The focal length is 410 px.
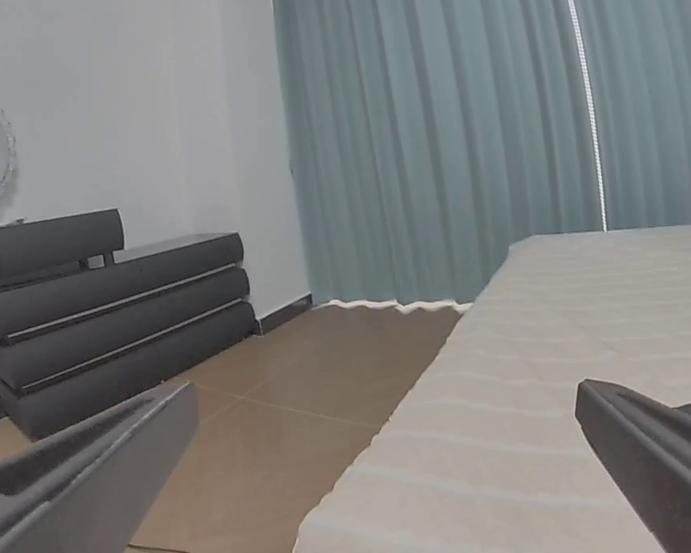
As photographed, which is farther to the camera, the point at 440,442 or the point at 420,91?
the point at 420,91

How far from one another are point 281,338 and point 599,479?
1.847 meters

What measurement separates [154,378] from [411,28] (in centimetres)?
201.5

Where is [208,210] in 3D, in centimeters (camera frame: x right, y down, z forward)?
(-74.2, -33.6, 217.2)

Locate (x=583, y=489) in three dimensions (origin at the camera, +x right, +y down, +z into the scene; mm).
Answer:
(225, 220, 356)

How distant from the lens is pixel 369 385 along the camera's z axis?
151.3cm

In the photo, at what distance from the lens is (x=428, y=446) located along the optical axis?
48.3 cm

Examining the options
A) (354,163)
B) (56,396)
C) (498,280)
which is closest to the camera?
(498,280)

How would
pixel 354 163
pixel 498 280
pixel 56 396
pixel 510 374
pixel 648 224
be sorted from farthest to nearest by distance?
pixel 354 163 → pixel 648 224 → pixel 56 396 → pixel 498 280 → pixel 510 374

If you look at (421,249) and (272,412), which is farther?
(421,249)

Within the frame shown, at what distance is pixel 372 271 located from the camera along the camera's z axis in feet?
7.615

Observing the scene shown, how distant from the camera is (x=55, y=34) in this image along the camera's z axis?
1.472 metres

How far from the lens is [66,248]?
1389 mm

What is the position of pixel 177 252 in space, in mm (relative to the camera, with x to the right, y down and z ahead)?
(-757, -92, 1816)

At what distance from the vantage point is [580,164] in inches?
63.46

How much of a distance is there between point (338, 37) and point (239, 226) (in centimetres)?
116.2

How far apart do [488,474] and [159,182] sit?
211.7cm

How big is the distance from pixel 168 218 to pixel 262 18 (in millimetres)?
1267

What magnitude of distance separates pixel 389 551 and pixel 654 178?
6.004ft

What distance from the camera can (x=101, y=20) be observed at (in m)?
1.647

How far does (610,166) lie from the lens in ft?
5.086

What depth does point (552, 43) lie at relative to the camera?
1.503 m
